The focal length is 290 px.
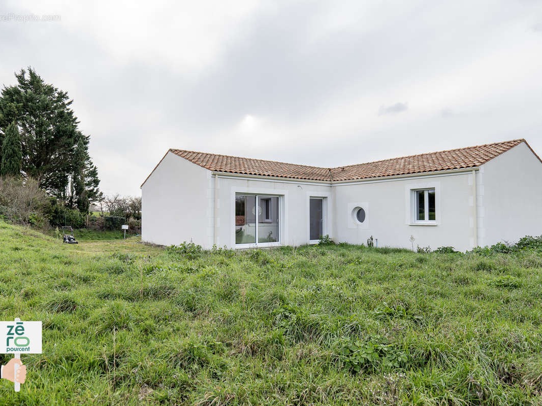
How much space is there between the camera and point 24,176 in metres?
23.7

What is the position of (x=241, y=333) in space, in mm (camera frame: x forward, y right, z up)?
(3682, -363, -1629)

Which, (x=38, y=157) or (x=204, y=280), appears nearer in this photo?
(x=204, y=280)

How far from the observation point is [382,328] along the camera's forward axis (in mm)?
3633

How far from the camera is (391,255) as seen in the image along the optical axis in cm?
996

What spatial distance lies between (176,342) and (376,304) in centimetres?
292

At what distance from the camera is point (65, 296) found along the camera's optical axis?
460cm

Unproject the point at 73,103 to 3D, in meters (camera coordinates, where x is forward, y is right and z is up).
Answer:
(28.15, -18.56, 9.36)

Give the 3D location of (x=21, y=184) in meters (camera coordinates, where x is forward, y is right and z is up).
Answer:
(18.38, -15.31, 1.10)

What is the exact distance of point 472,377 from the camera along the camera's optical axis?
2.65 m

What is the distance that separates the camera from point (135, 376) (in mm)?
2852

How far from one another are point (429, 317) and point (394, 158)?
12462 mm

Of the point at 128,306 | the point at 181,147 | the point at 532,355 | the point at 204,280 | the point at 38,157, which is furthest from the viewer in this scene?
the point at 38,157

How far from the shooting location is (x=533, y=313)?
409 cm

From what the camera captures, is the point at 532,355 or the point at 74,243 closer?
the point at 532,355

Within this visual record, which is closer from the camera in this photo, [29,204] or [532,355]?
[532,355]

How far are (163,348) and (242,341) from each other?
2.90 ft

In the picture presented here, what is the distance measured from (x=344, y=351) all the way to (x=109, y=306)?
3.32 m

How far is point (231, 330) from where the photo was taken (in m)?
3.76

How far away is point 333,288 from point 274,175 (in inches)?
318

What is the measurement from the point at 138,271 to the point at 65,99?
29.4 meters

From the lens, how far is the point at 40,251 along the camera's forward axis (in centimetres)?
805

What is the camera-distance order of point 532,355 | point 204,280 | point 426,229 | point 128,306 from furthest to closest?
point 426,229 → point 204,280 → point 128,306 → point 532,355
